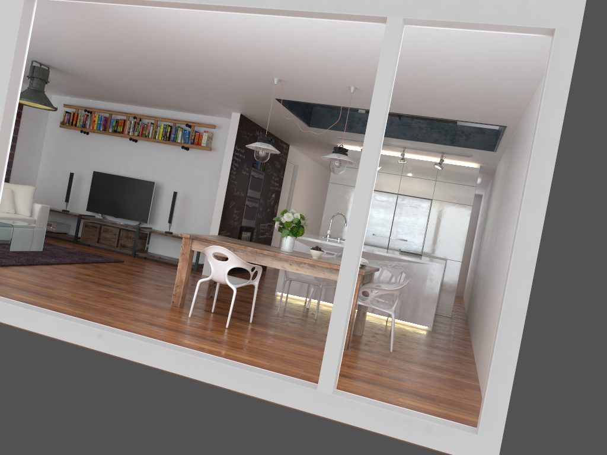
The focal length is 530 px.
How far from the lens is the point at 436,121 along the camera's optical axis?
7.40 m

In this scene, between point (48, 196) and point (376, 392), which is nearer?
point (376, 392)

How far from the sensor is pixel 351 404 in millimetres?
2939

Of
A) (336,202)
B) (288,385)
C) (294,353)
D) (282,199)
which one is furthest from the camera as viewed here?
(282,199)

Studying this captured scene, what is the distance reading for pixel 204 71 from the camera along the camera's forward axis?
19.1 ft

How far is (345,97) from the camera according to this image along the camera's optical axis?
5.80 metres

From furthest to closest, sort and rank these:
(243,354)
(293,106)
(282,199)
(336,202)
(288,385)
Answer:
(282,199) > (336,202) > (293,106) > (243,354) > (288,385)

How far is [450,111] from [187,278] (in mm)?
3250

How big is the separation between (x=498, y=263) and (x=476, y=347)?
3.85 feet

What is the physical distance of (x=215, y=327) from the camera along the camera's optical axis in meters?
4.66

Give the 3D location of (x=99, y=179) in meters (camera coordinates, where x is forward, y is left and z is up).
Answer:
(8.98, 3.48, 0.83)

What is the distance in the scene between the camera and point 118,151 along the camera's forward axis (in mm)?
9127

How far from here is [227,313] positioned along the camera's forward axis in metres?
5.42

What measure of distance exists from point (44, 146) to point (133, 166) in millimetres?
1920

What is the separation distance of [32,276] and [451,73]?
451 centimetres

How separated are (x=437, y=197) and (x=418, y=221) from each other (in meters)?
0.50

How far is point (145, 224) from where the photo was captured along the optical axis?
29.3 ft

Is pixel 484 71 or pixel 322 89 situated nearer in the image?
pixel 484 71

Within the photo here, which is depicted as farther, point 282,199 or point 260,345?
point 282,199

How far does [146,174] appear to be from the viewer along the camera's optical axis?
8957mm

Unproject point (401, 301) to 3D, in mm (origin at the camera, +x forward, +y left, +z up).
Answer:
(6781, -1266, -960)

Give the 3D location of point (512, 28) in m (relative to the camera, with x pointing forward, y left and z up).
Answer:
(2.74, -1.09, 1.04)

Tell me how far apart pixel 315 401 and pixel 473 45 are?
2630 millimetres
